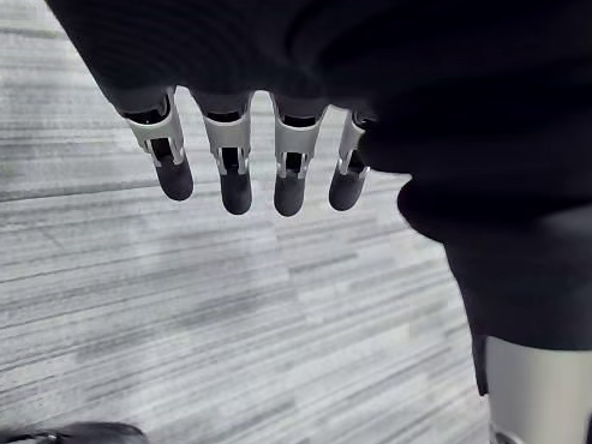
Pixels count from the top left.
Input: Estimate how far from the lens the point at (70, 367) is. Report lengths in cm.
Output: 46.9
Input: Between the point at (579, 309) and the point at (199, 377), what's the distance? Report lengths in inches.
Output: 21.5
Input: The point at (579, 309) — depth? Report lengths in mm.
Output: 67
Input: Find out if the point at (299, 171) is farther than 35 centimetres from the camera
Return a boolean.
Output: false
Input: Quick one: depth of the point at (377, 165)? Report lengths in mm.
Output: 73
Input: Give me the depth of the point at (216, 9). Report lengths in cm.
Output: 6.2
